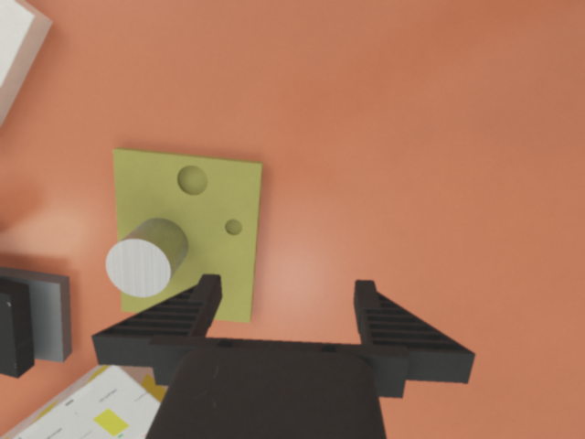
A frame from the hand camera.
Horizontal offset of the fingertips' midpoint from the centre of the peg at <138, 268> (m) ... 0.10 m
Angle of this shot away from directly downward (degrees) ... 18 degrees
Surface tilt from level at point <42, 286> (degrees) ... 1 degree
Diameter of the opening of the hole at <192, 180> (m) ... 0.02 m
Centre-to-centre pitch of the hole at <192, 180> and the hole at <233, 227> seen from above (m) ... 0.04 m
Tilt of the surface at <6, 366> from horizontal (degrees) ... 9 degrees
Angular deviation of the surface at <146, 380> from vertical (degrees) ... 0 degrees
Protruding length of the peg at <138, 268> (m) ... 0.04 m
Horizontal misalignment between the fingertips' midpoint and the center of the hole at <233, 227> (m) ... 0.04 m
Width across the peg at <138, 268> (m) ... 0.04 m
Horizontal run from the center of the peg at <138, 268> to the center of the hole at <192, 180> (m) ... 0.05 m
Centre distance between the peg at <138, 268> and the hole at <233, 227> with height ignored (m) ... 0.06 m
